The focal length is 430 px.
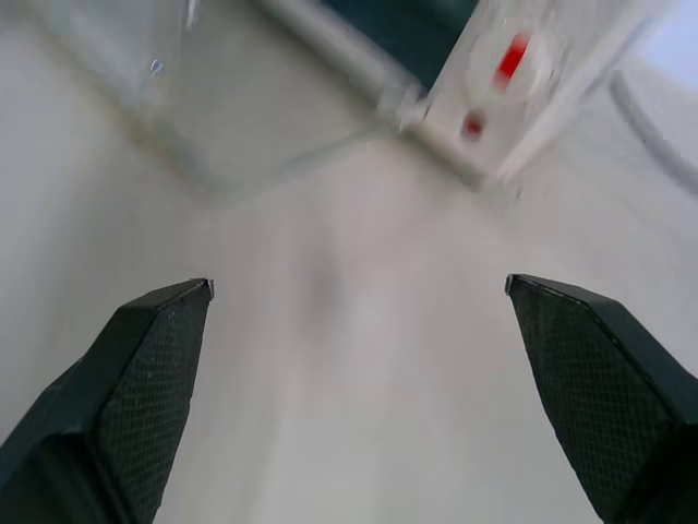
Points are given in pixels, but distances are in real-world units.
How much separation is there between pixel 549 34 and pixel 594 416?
204 millimetres

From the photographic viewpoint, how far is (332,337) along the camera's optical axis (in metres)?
0.20

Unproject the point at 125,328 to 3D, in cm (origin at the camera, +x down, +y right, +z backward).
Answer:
(1.1, -3.5, -6.8)

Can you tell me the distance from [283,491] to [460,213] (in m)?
0.20

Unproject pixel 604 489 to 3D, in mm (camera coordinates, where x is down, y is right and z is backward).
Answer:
(36, 42, -67)

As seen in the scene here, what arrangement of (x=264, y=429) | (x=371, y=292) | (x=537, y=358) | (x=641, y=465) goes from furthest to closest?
(x=371, y=292) → (x=264, y=429) → (x=537, y=358) → (x=641, y=465)

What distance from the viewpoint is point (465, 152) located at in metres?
0.25

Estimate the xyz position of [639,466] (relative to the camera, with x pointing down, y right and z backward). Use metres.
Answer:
(0.029, 0.042, -0.060)

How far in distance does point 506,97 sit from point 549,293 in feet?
0.58

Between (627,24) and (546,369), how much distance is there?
18.7cm

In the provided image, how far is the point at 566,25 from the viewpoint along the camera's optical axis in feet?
0.67

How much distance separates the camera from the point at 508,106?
228mm

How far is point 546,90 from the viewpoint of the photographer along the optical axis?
216 millimetres

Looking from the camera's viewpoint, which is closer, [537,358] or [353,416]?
[537,358]

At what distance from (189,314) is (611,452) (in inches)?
3.07

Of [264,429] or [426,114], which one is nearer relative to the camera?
[264,429]

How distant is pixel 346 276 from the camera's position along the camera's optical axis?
221 mm

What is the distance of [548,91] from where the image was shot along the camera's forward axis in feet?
0.71

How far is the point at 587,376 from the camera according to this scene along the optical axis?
72 millimetres

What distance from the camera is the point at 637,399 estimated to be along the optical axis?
0.06 metres

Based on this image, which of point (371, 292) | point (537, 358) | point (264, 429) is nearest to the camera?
point (537, 358)

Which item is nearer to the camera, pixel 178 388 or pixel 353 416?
pixel 178 388

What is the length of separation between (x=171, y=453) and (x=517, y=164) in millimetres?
231
